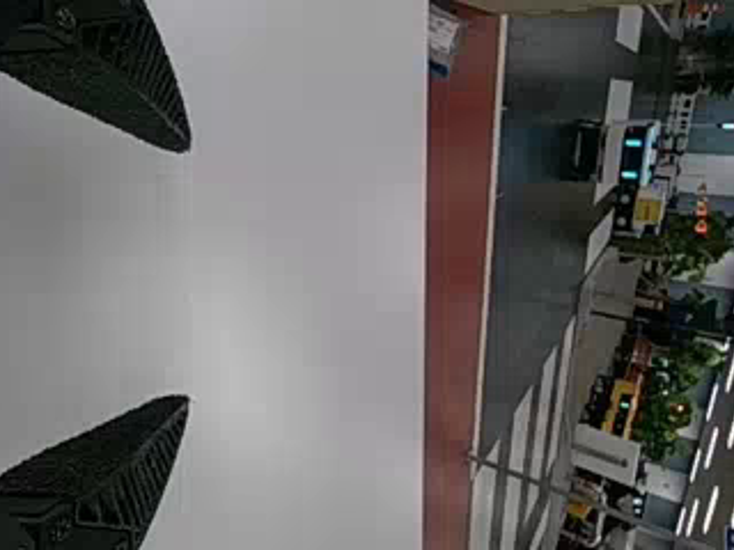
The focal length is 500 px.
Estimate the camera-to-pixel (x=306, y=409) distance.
~1.2 ft
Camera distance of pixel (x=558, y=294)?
~15.9 ft
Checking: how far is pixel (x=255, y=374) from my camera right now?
~1.1 ft
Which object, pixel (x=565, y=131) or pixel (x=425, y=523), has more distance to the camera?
Pixel (x=565, y=131)
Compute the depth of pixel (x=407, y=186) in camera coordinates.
~1.5 ft
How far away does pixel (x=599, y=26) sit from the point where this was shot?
~15.0 ft
